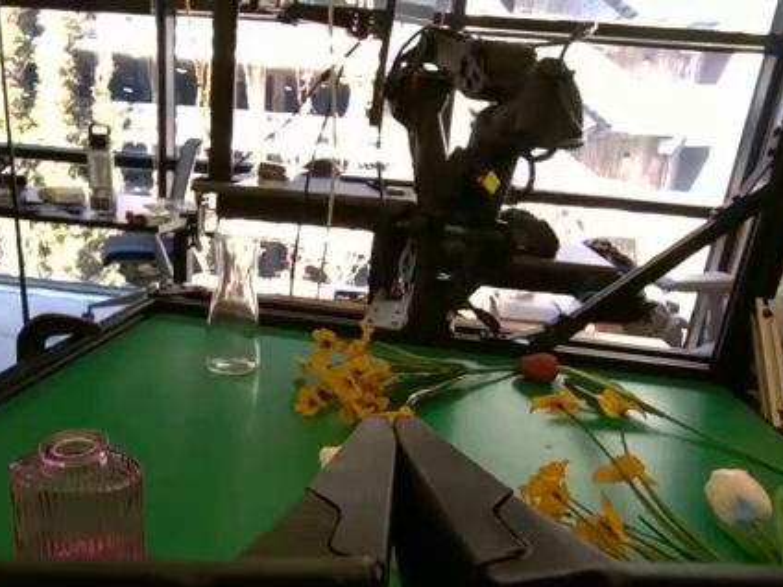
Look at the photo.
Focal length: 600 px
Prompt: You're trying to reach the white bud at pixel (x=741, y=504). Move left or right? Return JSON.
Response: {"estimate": "right"}

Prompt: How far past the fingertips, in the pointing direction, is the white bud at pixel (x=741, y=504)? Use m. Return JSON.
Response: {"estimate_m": 0.260}

